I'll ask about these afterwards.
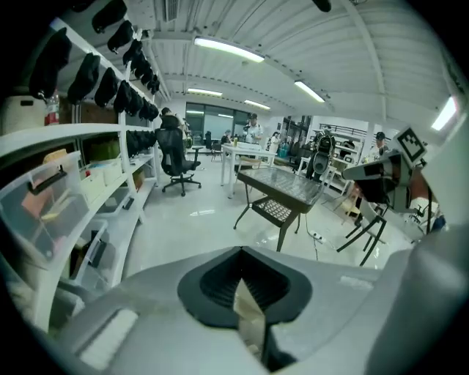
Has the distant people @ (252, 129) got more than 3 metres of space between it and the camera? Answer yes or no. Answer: no
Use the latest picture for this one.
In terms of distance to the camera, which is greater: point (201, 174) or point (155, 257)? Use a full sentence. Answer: From the camera's viewpoint, the farther of point (201, 174) and point (155, 257) is point (201, 174).
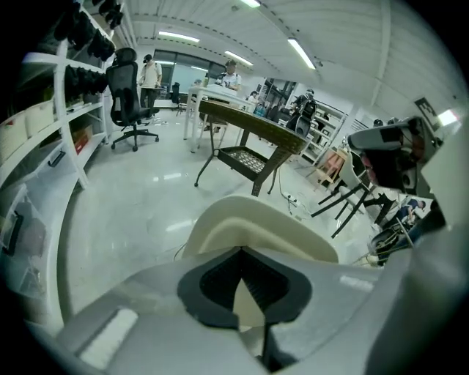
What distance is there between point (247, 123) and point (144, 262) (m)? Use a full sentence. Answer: The distance separating point (247, 123) and point (144, 262) is roughly 0.84 metres.
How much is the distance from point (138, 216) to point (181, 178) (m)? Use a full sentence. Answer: The actual distance between point (138, 216) and point (181, 178) is close to 0.48 metres.
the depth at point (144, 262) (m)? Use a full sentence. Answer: The depth of point (144, 262) is 0.41 metres.
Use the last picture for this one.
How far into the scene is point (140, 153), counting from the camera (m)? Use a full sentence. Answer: Point (140, 153) has a depth from the camera of 1.01 metres.
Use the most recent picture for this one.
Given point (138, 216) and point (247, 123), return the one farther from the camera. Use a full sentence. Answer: Of the two, point (138, 216) and point (247, 123), the farther is point (138, 216).
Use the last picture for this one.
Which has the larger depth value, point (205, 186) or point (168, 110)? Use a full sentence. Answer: Seen from the camera, of point (205, 186) and point (168, 110) the further one is point (168, 110).
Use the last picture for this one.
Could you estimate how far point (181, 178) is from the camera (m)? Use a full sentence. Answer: The image puts point (181, 178) at a depth of 0.94 metres.
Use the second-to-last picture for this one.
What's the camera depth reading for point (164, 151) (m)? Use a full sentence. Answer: Seen from the camera, point (164, 151) lies at a depth of 1.37 metres.
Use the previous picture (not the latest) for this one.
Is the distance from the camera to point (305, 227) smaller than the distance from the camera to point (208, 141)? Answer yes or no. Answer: yes
